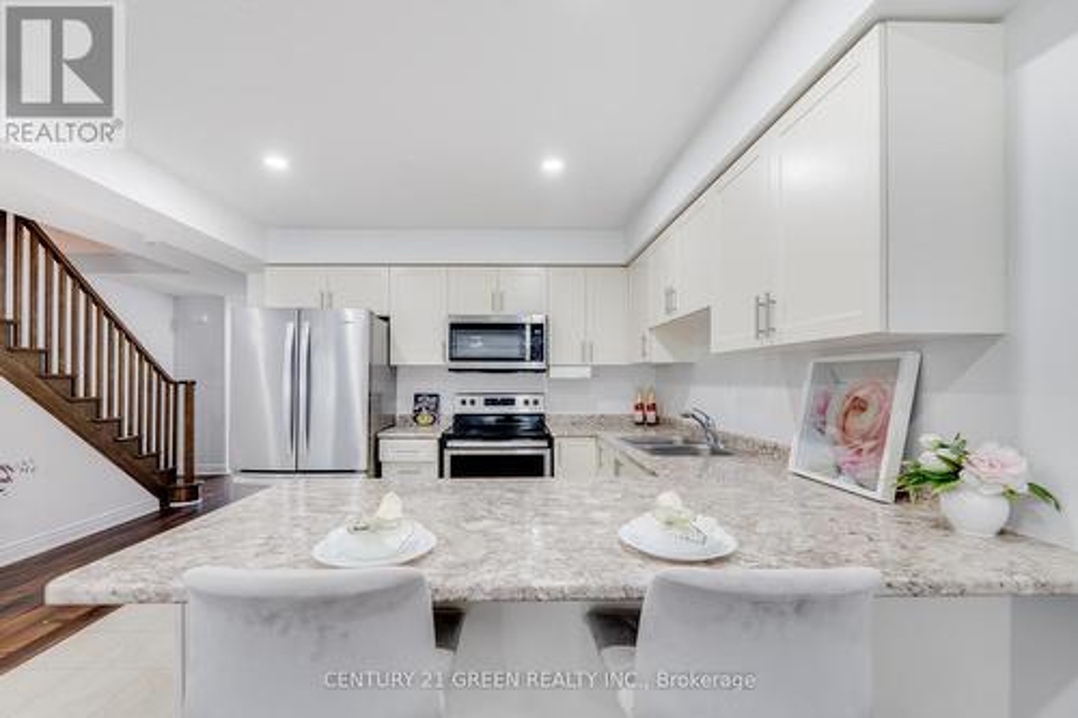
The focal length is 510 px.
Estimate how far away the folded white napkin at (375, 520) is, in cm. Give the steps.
Endpoints: (348, 532), (397, 494)
Real span ≈ 13.6 cm
Span in the image = √((397 - 348)² + (532 - 494)²) = 62 px
Depth = focal length · real span / span in the image = 510 · 13.6 / 62 = 111.9 cm
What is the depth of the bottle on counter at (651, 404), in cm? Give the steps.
Endpoints: (650, 388), (653, 425)
Real span ≈ 29.7 cm
Span in the image = √((653 - 650)² + (425 - 388)²) = 37 px
Depth = focal length · real span / span in the image = 510 · 29.7 / 37 = 409.4 cm
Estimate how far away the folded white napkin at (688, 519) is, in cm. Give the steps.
Endpoints: (658, 495), (714, 537)
Real span ≈ 15.8 cm
Span in the image = √((714 - 658)² + (537 - 495)²) = 70 px
Depth = focal length · real span / span in the image = 510 · 15.8 / 70 = 115.1 cm
